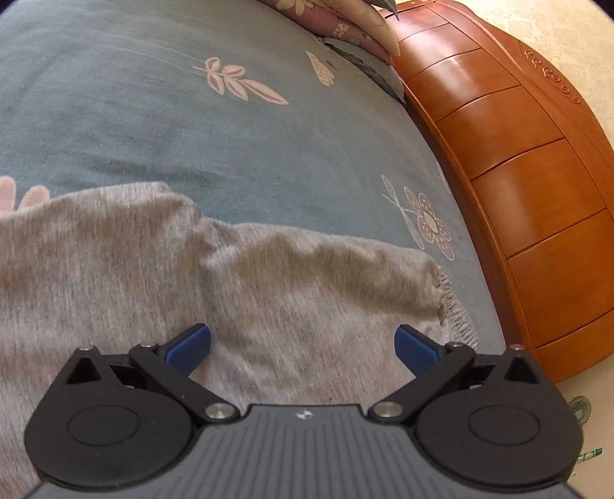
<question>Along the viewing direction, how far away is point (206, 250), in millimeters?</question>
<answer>156</answer>
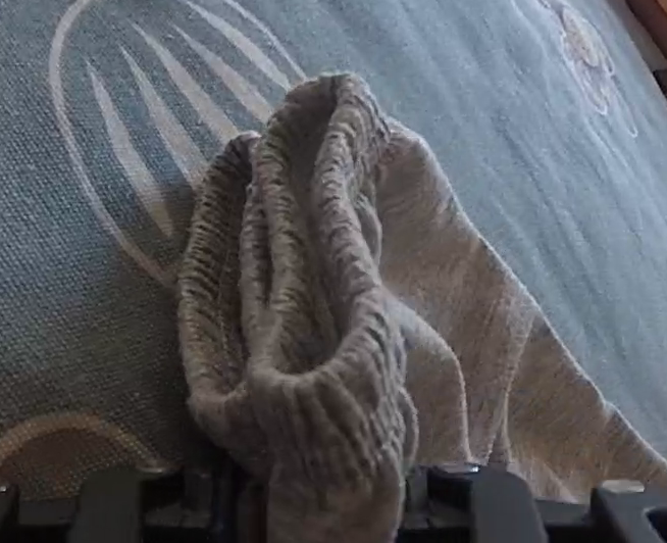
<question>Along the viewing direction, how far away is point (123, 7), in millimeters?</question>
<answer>193</answer>
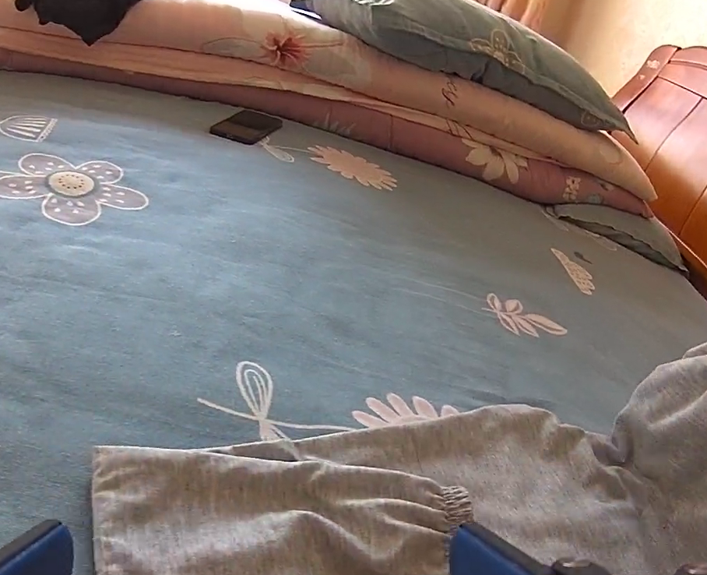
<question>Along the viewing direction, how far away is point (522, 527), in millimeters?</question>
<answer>374</answer>
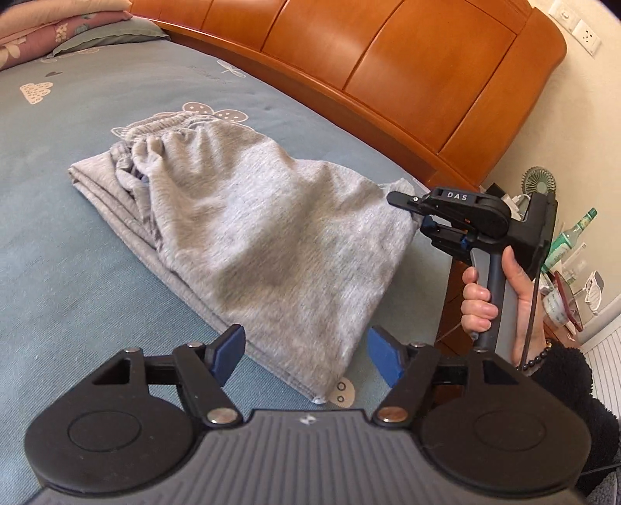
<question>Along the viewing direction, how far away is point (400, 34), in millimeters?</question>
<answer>453</answer>
